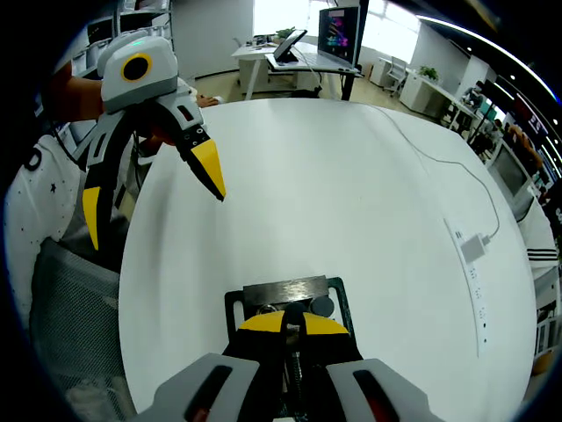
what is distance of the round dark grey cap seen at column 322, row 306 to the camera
13.8 cm
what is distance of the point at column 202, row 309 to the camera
18.5 cm
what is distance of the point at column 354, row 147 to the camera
34.8 cm
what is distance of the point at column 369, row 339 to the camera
17.6 cm
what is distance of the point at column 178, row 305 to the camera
18.2 cm
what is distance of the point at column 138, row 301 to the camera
17.4 cm
